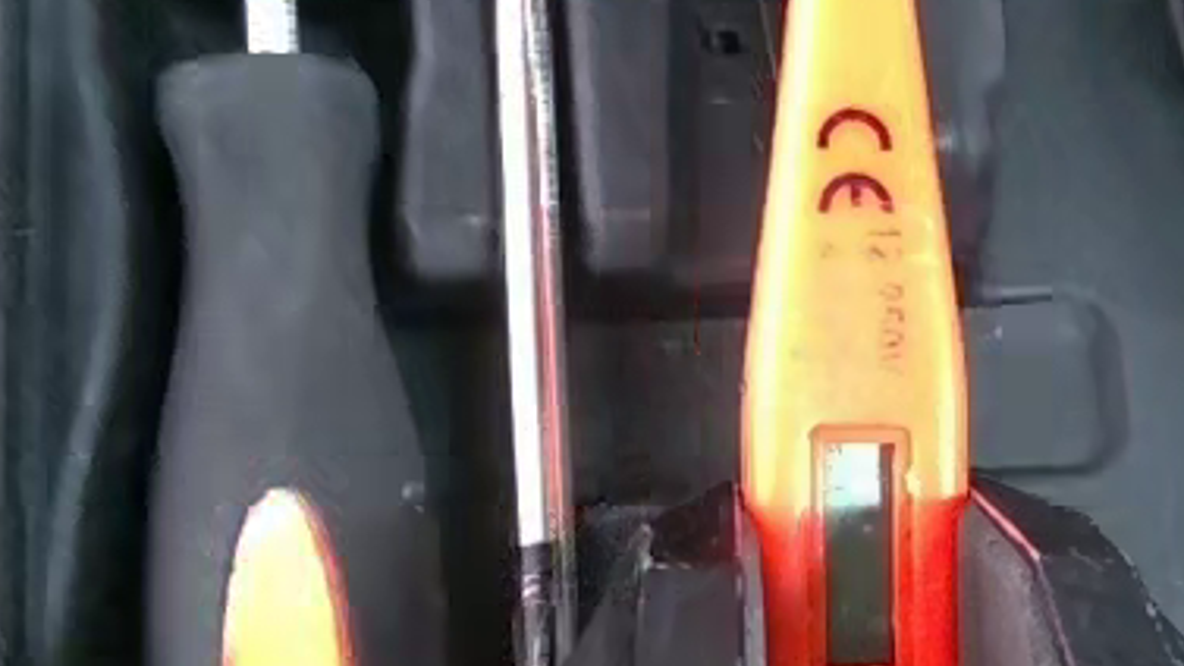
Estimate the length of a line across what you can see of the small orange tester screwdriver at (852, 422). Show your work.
True size ≈ 1.6 cm
Edge pixels: (742, 422), (965, 422)
Size in pixels = 965 − 742 = 223 px
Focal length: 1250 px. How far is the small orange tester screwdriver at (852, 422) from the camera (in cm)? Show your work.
Distance from the camera = focal length × true size ÷ size in pixels = 1250 × 1.6 ÷ 223 = 9.0 cm
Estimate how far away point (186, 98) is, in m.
0.102
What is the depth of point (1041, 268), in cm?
12.9
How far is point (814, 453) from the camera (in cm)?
8.9
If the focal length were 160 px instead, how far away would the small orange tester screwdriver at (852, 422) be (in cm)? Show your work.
Distance from the camera = focal length × true size ÷ size in pixels = 160 × 1.6 ÷ 223 = 1.1 cm
